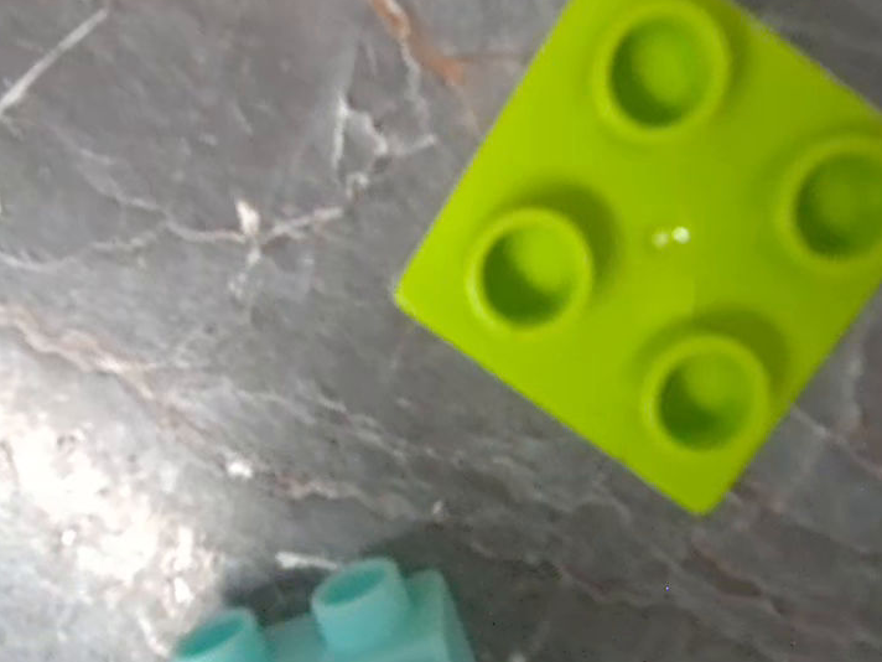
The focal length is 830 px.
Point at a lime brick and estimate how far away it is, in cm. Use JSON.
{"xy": [685, 211], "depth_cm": 6.5}
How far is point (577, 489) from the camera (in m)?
0.09
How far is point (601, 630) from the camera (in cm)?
9.1
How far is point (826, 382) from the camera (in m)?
0.09
